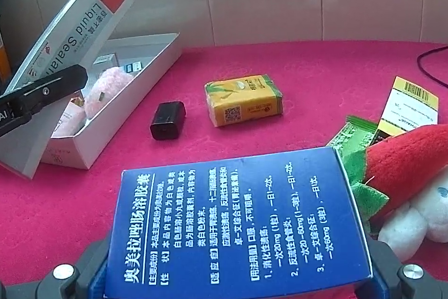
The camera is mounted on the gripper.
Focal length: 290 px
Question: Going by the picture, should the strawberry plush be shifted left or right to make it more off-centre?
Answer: right

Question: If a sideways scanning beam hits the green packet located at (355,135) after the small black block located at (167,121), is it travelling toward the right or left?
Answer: right

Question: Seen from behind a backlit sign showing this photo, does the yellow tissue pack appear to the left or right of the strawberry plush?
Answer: right

